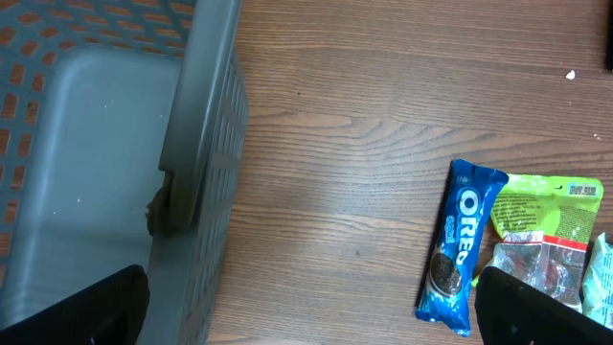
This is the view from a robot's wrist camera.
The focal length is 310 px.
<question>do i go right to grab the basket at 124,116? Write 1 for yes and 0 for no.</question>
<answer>0</answer>
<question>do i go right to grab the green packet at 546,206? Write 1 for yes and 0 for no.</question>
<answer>1</answer>
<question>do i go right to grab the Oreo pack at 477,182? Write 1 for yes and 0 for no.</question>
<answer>1</answer>
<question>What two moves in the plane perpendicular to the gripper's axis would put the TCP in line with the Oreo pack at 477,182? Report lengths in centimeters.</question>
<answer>Right by 19.7 centimeters / down by 9.5 centimeters</answer>
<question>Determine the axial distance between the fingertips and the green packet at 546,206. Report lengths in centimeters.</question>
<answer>Approx. 23.6 centimeters</answer>
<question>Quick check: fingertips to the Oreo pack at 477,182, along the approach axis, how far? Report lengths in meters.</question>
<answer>Approx. 0.248 meters</answer>
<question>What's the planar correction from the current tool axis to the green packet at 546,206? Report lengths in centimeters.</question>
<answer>Right by 27.9 centimeters / down by 12.1 centimeters</answer>
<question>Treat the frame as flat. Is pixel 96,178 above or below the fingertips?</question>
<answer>Above</answer>
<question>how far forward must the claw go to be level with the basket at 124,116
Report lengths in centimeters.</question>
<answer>Approx. 28.8 centimeters</answer>
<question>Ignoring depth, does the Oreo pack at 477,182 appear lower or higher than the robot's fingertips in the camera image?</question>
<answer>Higher</answer>
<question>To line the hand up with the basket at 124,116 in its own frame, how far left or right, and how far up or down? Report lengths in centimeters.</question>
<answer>Left by 21.7 centimeters / down by 2.9 centimeters</answer>
